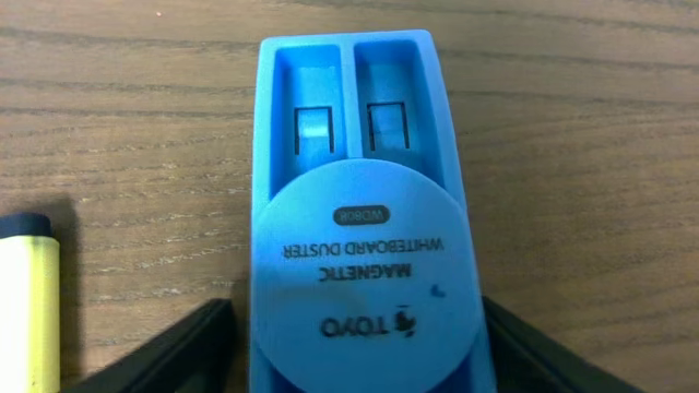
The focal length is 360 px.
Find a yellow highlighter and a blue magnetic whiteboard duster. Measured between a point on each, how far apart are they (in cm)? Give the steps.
Yellow highlighter: pixel (30, 338), depth ≈ 8.9 cm
Blue magnetic whiteboard duster: pixel (367, 323), depth ≈ 7.1 cm
Offset in the image plane ≈ 8.5 cm
Depth offset = 8.9 − 7.1 = 1.8 cm
Straight-line distance = √(offset in the image plane² + depth offset²) = √(8.5² + 1.8²) = 8.7 cm
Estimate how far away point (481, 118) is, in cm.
12.0
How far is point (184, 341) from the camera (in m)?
0.070
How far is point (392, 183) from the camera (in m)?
0.082
